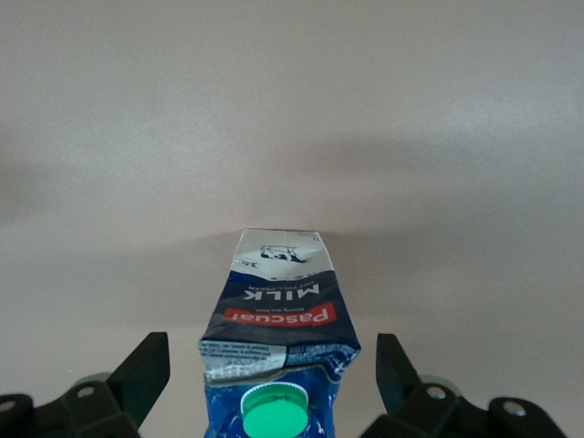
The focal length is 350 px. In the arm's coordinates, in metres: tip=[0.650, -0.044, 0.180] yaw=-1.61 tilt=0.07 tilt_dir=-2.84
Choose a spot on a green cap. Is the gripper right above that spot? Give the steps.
Green cap: at (277, 415)
Going straight down, the gripper lands at: (272, 356)
Offset right in the image ≈ 0.002 m
Offset up in the image ≈ -0.021 m
Image right, in the arm's axes = (cos(yaw), sin(yaw)) = (cos(-1.61), sin(-1.61)) = (-0.039, -0.999)
Image up, in the arm's axes = (-sin(yaw), cos(yaw)) = (0.999, -0.039)
Move = offset right · image right + offset up · image up = 0.002 · (-0.039, -0.999) + (-0.021) · (0.999, -0.039) = (-0.021, -0.001) m
Target = tip + move = (0.650, -0.044) + (-0.021, -0.001) = (0.629, -0.045) m
Length of the move = √((-0.021)² + (-0.001)²) = 0.021 m
Lined up (within 0.02 m)? 0.021 ≥ 0.02, so no
